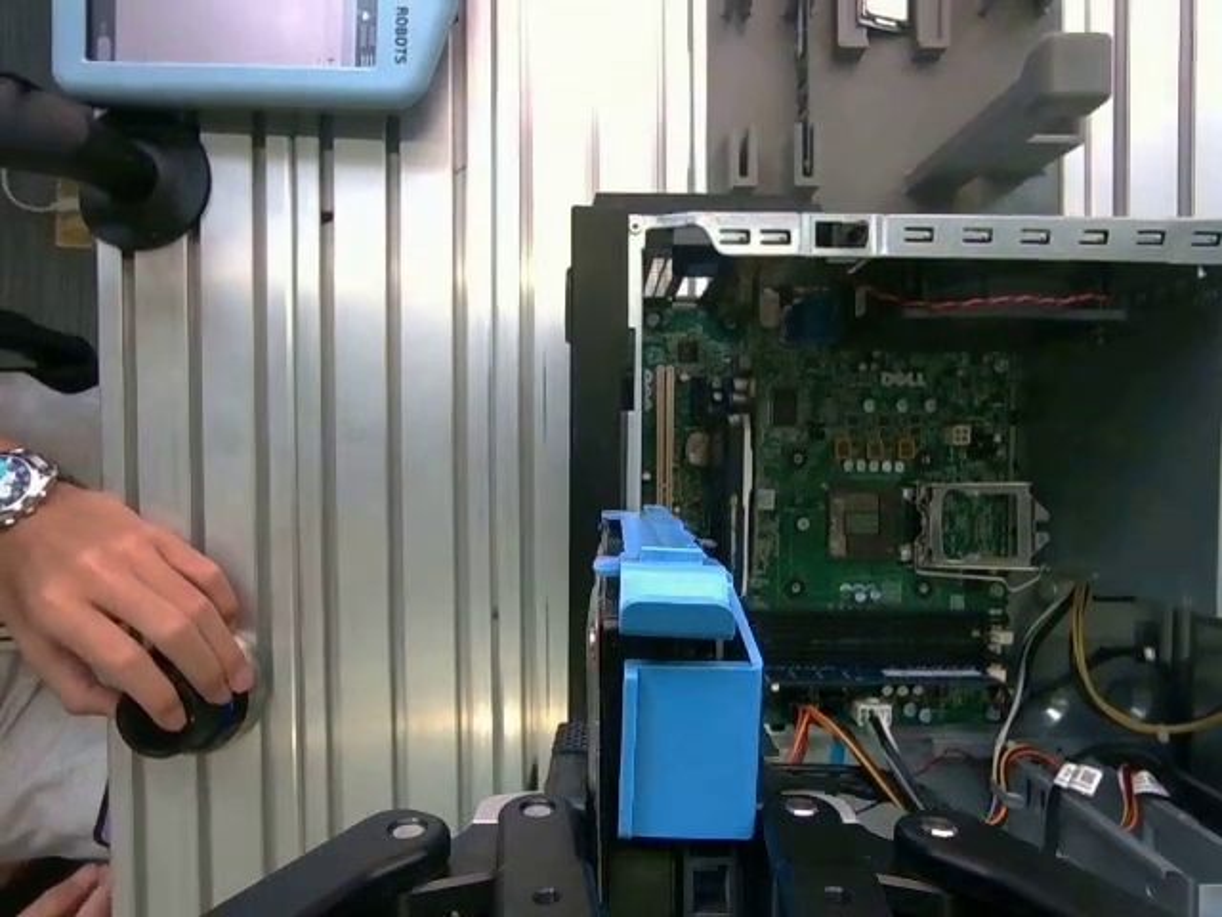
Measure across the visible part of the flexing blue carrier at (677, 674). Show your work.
Actual span: about 2.0 cm
Edges: (623, 679), (760, 667)
Span in the image = sqrt((760 - 623)^2 + (679 - 667)^2) = 138 px
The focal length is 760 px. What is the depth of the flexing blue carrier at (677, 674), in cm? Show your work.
Distance = focal length * actual span / span in the image = 760 * 2.0 / 138 = 11.0 cm
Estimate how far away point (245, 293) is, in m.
0.452
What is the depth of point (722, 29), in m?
0.444
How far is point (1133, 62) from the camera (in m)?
0.454
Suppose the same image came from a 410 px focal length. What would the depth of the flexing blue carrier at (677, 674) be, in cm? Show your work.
Distance = focal length * actual span / span in the image = 410 * 2.0 / 138 = 5.9 cm
